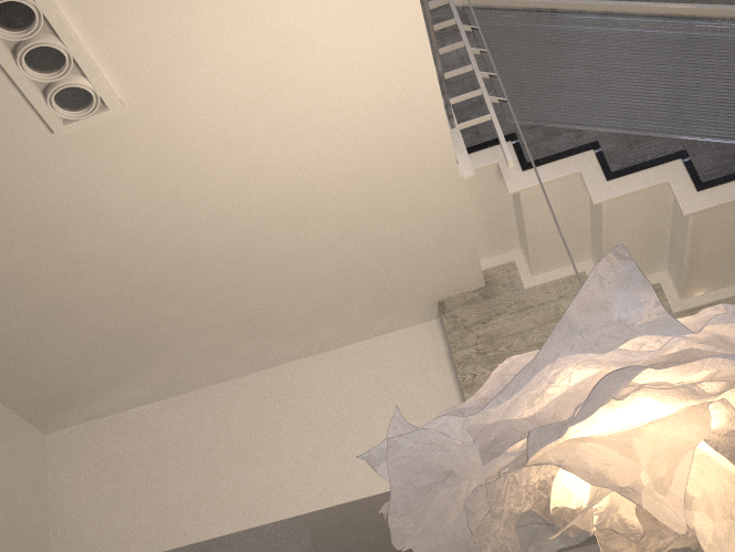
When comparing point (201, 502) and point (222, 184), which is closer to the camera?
point (222, 184)

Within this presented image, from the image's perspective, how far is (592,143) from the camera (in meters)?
4.12

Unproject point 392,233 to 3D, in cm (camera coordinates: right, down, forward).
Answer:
(11, -18, 432)

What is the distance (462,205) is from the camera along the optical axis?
4.26 m

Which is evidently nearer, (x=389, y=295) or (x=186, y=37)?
(x=186, y=37)

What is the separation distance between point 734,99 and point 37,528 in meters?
3.76

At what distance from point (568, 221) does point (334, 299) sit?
3.70 ft

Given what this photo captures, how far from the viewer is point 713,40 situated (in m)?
4.19

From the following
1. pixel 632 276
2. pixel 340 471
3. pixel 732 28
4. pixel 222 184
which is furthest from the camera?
pixel 340 471

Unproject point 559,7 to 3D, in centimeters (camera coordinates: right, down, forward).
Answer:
(85, -119, 448)

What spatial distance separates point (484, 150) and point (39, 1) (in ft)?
6.64

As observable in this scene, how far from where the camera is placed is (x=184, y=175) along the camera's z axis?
369 centimetres

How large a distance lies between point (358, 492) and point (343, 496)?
0.25ft

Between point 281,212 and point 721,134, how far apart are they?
1.75 meters

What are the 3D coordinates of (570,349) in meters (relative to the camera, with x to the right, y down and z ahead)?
(0.34, 0.12, 1.69)

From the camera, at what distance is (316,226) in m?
4.15

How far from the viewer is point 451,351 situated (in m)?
4.94

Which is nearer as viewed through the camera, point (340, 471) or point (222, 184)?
point (222, 184)

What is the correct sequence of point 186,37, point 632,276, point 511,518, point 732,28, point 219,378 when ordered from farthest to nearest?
point 219,378 > point 732,28 > point 186,37 > point 511,518 > point 632,276

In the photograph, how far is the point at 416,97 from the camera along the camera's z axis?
363 centimetres

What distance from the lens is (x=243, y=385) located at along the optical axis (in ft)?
16.7

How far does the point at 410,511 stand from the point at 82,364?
318 cm

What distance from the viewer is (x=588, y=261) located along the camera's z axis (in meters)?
4.80
